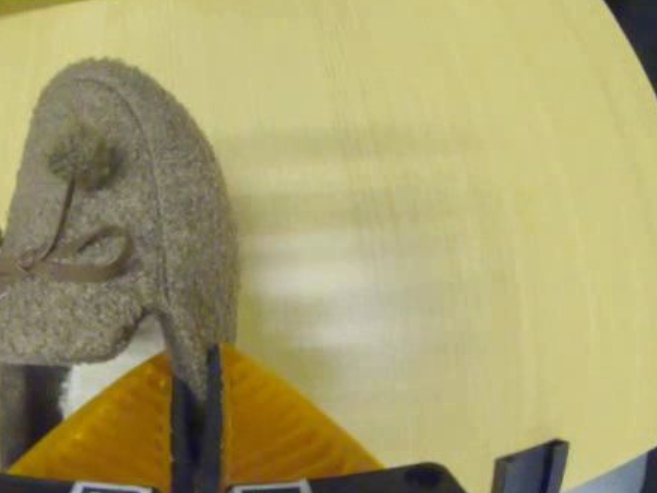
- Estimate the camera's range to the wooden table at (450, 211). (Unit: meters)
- 0.357 m.
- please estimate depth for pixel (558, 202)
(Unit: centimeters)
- 36.7 cm.
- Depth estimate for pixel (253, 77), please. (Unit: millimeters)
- 362 mm.
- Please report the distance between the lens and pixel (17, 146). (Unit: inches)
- 13.1 in.
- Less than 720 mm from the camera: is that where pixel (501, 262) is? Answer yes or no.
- Yes.
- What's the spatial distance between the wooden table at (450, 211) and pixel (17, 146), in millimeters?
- 346 mm.
